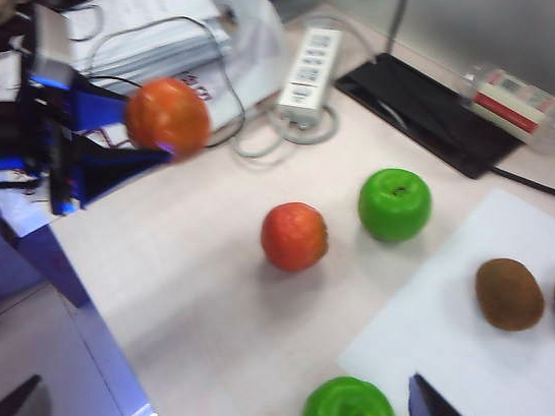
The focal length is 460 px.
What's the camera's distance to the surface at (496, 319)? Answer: It's about 0.455 m away.
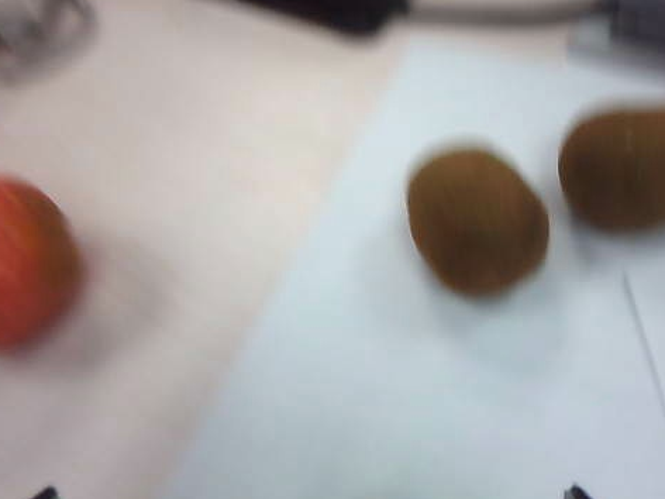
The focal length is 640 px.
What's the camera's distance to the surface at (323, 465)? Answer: It's about 0.262 m away.
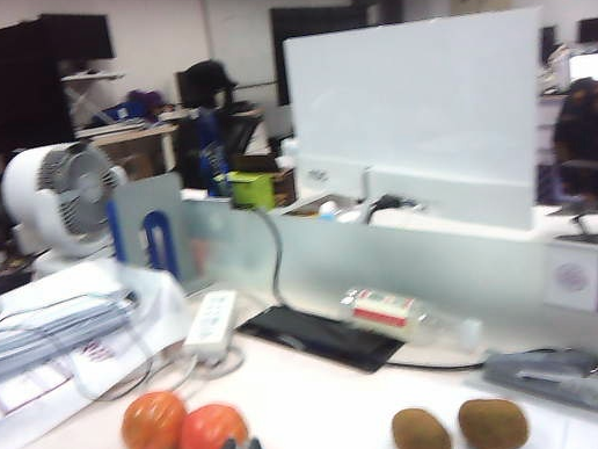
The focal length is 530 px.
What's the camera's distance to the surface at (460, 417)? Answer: It's about 0.564 m away.
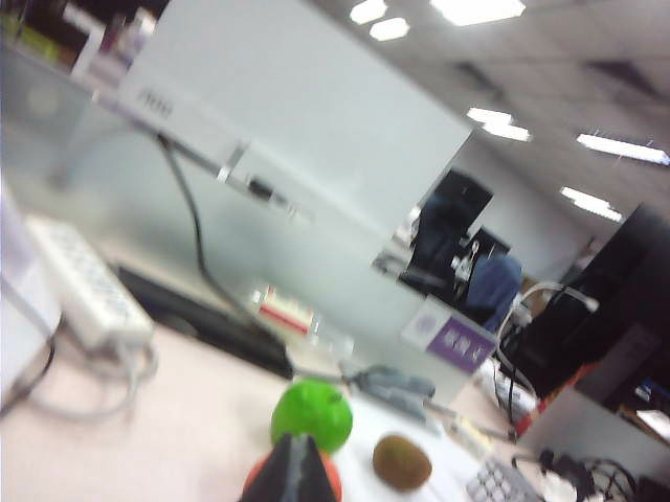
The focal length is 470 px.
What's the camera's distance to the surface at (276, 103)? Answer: It's about 0.814 m away.
